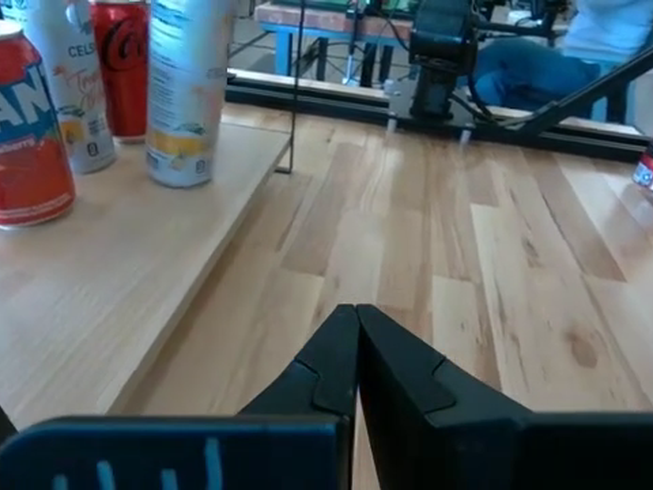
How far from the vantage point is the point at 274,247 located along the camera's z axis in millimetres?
388

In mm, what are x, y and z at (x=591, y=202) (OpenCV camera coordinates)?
(314, -51, 527)

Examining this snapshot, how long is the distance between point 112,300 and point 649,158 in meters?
0.621

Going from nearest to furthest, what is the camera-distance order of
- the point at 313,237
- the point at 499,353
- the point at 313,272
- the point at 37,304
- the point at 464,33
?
1. the point at 37,304
2. the point at 499,353
3. the point at 313,272
4. the point at 313,237
5. the point at 464,33

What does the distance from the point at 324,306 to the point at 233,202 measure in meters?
0.113

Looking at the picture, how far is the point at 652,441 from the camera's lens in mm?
36

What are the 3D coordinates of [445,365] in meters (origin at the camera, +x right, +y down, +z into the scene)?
(0.019, 0.020, 0.072)

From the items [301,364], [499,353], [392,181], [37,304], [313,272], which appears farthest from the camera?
[392,181]

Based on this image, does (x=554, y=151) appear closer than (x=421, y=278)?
No

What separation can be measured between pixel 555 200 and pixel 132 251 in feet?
1.509

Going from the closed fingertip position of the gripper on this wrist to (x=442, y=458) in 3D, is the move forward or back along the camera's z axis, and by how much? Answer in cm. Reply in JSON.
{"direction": "back", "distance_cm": 5.7}

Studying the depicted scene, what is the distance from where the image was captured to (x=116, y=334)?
23.3 cm

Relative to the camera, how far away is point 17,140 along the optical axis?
266 mm

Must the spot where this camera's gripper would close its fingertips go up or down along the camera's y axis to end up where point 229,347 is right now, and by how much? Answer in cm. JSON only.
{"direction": "down", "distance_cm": 4.8}

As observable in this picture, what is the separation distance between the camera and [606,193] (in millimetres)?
549

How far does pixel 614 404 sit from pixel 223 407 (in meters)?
0.247

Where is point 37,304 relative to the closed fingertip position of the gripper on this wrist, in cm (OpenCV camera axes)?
(-17.2, 1.3, 13.4)

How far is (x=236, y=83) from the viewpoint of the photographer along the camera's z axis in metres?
0.715

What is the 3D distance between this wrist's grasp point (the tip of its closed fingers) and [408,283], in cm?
26.3

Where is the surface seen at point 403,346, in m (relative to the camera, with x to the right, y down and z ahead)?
(0.014, 0.018, 0.080)

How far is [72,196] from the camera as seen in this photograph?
0.317 meters

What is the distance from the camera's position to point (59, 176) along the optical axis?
299mm

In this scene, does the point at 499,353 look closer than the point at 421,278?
Yes

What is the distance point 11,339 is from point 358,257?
255 mm

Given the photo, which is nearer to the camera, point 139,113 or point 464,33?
point 139,113

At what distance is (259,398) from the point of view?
2.41 inches

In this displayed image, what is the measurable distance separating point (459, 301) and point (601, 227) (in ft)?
0.768
